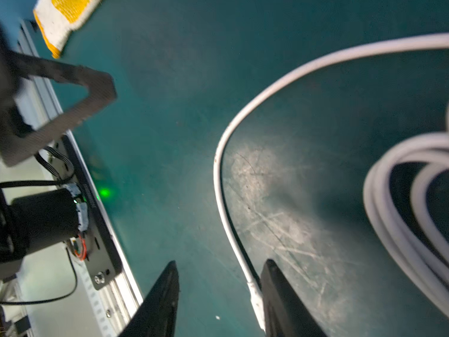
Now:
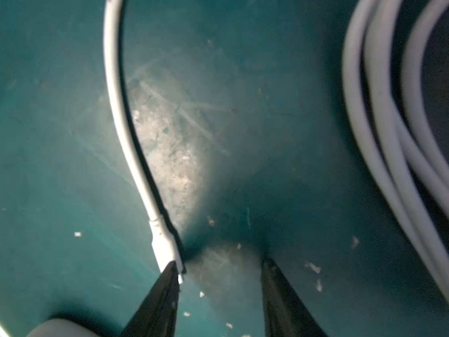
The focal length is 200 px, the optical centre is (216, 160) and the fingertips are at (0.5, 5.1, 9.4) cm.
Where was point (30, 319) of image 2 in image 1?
out of view
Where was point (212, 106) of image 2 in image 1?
[298, 251]
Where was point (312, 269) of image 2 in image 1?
out of view
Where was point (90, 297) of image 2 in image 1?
out of view
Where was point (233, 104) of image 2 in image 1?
[311, 251]
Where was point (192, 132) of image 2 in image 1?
[285, 265]
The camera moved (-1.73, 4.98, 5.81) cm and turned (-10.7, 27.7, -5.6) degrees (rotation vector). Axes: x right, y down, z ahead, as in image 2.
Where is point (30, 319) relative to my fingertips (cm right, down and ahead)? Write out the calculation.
Same point in image 1: out of view, so can't triangulate
Estimated depth: about 12.9 cm
Right of the camera: about -12.0 cm
Down from the camera: about 9.6 cm
From the fingertips = (right, down, depth) - fingertips = (-12.0, 9.6, 12.9) - (0.5, 5.1, 9.4) = (-12.5, 4.5, 3.5) cm
Between the fingers? no
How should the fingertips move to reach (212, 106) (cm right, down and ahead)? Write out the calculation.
Same point in image 1: (298, 251)
Lens distortion: small, but non-square pixels can throw off triangulation
Estimated depth: about 8.3 cm
Right of the camera = (x - centre x) * depth / focal length = (212 - 216) * 8.3 / 200 = -0.2 cm
Down from the camera = (y - centre y) * depth / focal length = (106 - 160) * 8.3 / 200 = -2.2 cm
From the fingertips = (right, down, depth) - fingertips = (-0.2, -2.2, 8.3) - (0.5, 5.1, 9.4) = (-0.7, -7.3, -1.1) cm
Between the fingers? no
